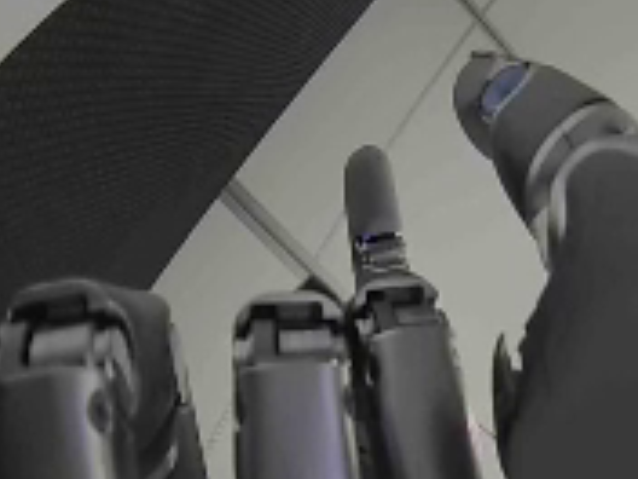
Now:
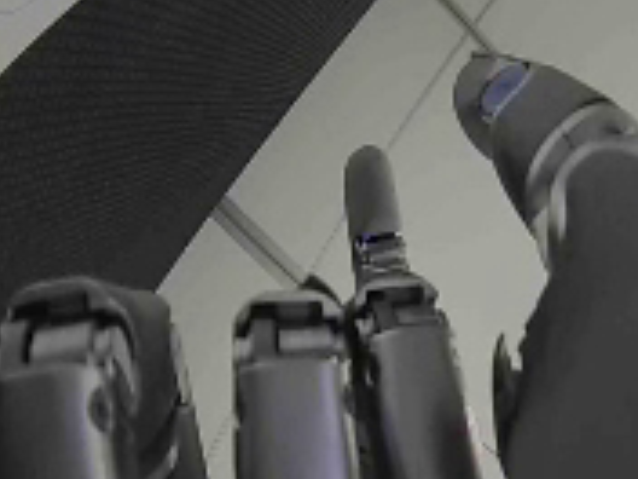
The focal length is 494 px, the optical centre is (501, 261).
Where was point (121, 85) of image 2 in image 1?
[138, 58]
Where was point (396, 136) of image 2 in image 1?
[397, 134]
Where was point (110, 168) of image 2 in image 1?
[124, 143]
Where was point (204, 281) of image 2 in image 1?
[214, 264]
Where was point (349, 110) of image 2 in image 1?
[353, 104]
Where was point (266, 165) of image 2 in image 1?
[273, 151]
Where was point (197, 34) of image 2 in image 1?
[213, 12]
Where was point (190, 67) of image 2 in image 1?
[205, 45]
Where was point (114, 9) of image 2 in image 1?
out of view
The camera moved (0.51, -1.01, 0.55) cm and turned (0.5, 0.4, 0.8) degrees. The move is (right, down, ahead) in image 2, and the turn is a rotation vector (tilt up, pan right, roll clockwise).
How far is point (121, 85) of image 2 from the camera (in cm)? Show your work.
Match in image 1: (138, 58)
Lens distortion: too large to triangulate
Estimated depth ≈ 27.5 cm
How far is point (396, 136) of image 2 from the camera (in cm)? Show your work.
Match in image 1: (397, 134)
Lens distortion: too large to triangulate
Estimated depth ≈ 131.1 cm
